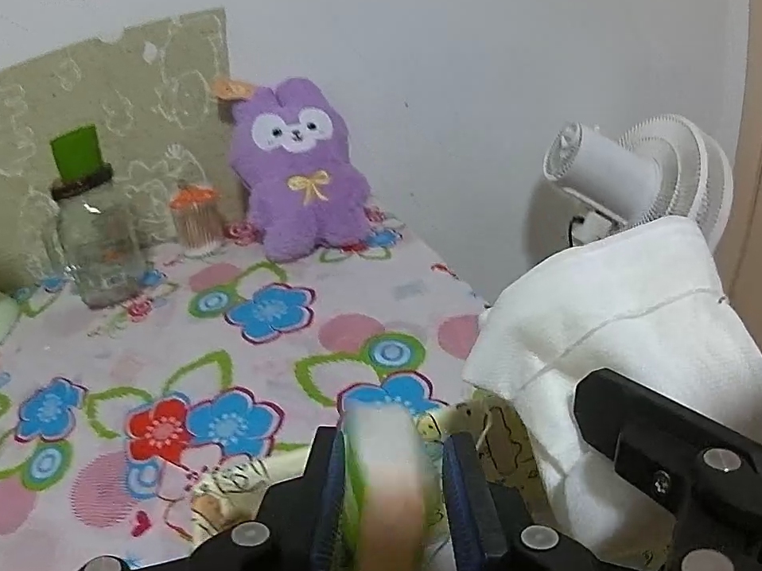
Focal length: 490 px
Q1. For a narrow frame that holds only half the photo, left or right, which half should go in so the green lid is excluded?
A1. right

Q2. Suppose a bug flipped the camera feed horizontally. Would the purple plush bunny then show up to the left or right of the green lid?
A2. left

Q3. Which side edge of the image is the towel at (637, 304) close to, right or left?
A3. right

